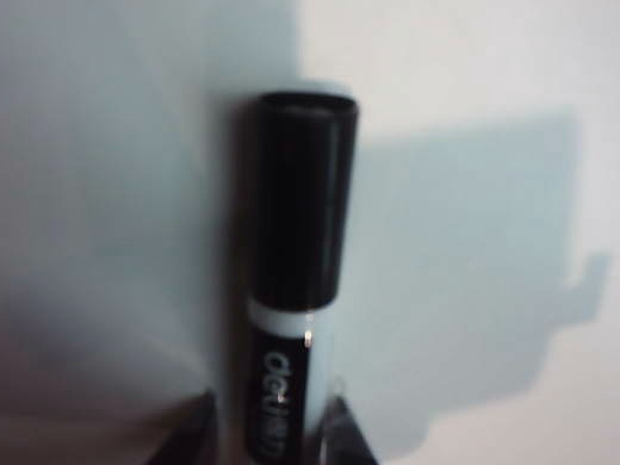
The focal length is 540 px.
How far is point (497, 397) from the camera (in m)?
0.122
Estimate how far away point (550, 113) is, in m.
0.095
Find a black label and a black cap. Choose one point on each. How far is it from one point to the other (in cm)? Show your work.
Black label: at (279, 359), depth ≈ 8.6 cm
Black cap: at (308, 128), depth ≈ 7.2 cm
Gap across the image ≈ 3.5 cm
Depth gap = 8.6 - 7.2 = 1.4 cm
Distance = √(gap across the image² + depth gap²) = √(3.5² + 1.4²) = 3.8 cm
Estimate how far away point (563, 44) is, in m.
0.090
